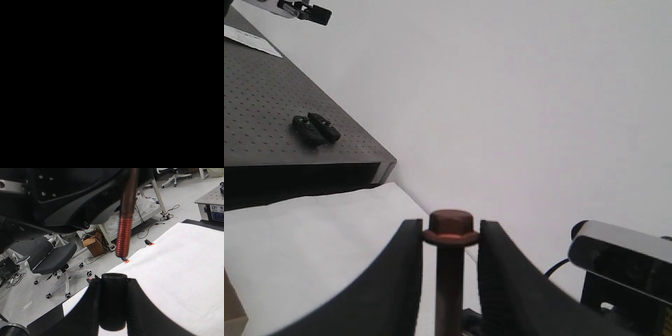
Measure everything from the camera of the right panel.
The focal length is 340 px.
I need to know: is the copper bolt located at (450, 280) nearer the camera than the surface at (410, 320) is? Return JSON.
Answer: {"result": false}
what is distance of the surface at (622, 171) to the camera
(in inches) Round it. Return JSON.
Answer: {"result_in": 25}
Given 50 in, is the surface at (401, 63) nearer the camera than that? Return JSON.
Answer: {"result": true}
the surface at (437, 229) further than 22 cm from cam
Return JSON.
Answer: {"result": false}
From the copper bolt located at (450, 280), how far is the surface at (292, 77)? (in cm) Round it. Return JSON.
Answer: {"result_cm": 95}
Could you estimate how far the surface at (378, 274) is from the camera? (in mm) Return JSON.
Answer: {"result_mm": 81}
